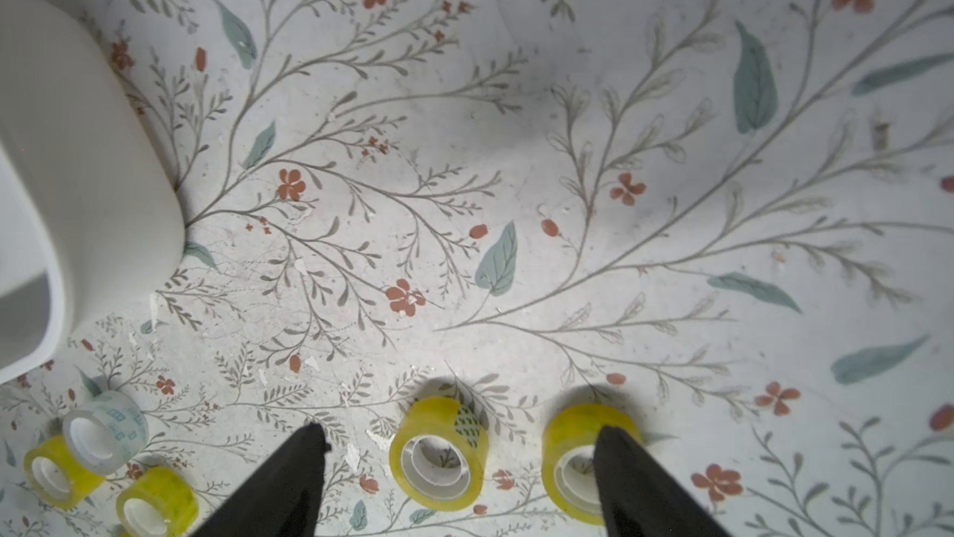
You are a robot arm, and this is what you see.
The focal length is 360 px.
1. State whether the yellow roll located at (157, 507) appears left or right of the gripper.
Left.
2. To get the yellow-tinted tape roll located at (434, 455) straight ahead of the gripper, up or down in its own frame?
Down.
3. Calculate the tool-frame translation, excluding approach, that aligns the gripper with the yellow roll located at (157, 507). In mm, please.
204 mm to the left, 167 mm down.
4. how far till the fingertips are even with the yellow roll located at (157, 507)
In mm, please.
76 mm.
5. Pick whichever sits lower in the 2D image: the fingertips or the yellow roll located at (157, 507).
The yellow roll located at (157, 507).
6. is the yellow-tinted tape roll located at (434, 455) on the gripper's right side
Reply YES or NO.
NO.
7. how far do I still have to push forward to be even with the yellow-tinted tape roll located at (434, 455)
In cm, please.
6.7 cm.
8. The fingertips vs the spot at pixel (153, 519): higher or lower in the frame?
Higher.
